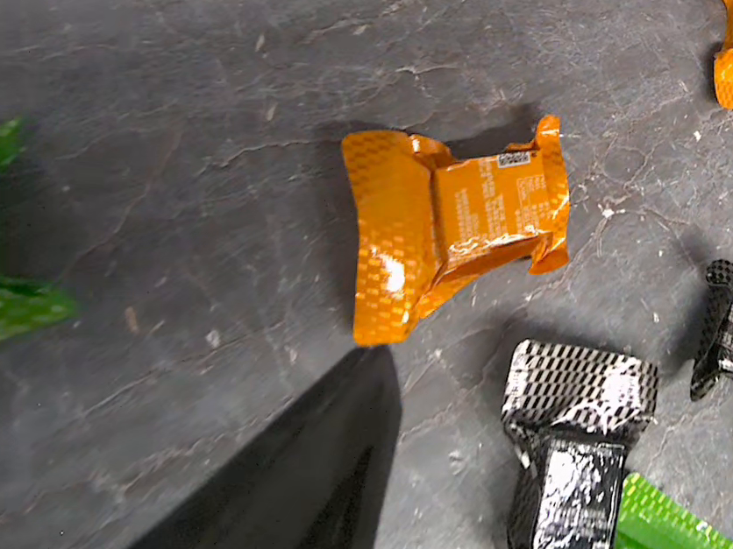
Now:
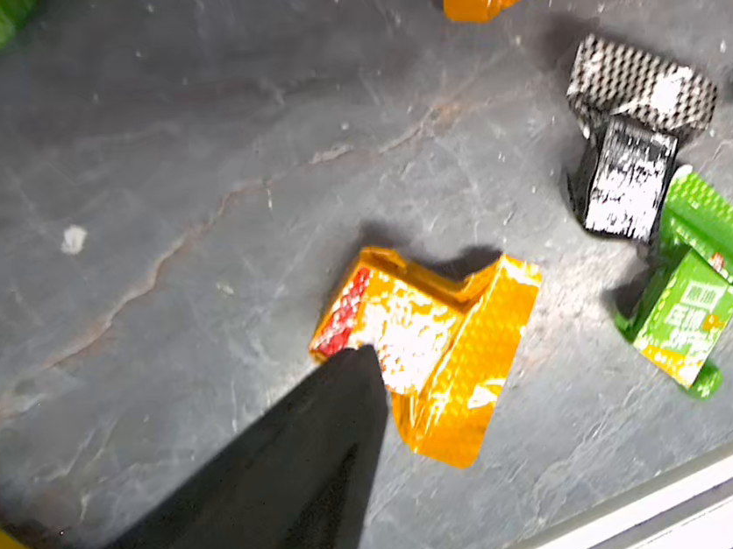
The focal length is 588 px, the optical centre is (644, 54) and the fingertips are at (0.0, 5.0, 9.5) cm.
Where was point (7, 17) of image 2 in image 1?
out of view
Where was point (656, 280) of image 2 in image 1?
out of view
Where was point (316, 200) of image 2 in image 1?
out of view
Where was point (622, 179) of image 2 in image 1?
[567, 511]
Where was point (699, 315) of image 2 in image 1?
out of view
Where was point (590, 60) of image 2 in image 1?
[526, 369]
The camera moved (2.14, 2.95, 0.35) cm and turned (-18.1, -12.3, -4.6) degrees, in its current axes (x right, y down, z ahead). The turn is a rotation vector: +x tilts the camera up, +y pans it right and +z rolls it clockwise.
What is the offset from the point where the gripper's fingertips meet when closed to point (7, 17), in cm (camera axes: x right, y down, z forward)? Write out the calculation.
Match in image 1: out of view, so can't triangulate
Depth by eye ≈ 17.4 cm
Right of the camera = (x − centre x) × depth ÷ focal length = (7 − 644) × 17.4 ÷ 588 = -18.8 cm
Down from the camera = (y − centre y) × depth ÷ focal length = (17 − 54) × 17.4 ÷ 588 = -1.1 cm
From the fingertips = (right, down, depth) − fingertips = (-18.8, -1.1, 17.4) − (0.0, 5.0, 9.5) = (-18.8, -6.1, 7.9) cm
Is that point where the fingertips would close? no
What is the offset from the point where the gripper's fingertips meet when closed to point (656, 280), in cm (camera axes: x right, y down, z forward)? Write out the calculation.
Match in image 1: out of view, so can't triangulate
Depth by eye ≈ 25.0 cm
Right of the camera ≈ 0.5 cm
Down from the camera ≈ 9.0 cm
From the fingertips = (right, down, depth) − fingertips = (0.5, 9.0, 25.0) − (0.0, 5.0, 9.5) = (0.5, 4.0, 15.5) cm
Is that point where the fingertips would close? no
